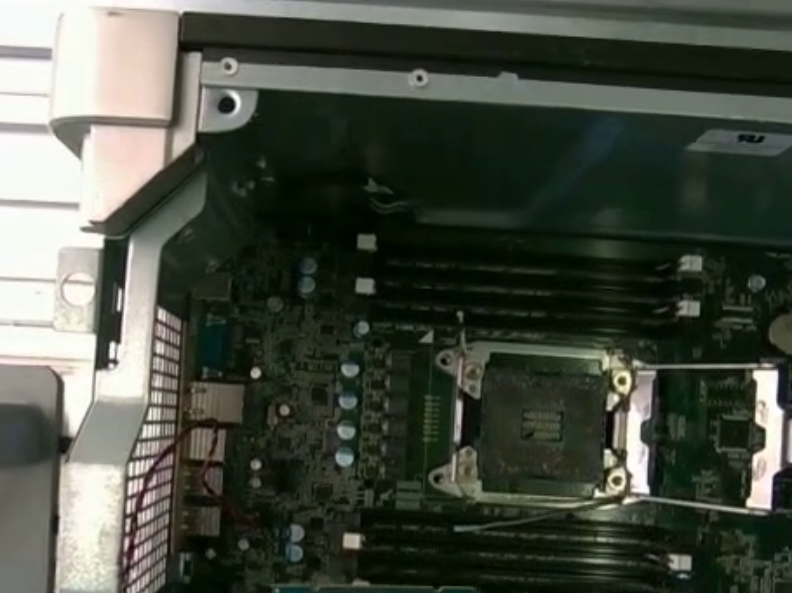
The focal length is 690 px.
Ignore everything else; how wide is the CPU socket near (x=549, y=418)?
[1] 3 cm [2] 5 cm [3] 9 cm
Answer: [3] 9 cm
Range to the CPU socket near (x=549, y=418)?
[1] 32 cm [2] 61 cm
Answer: [1] 32 cm
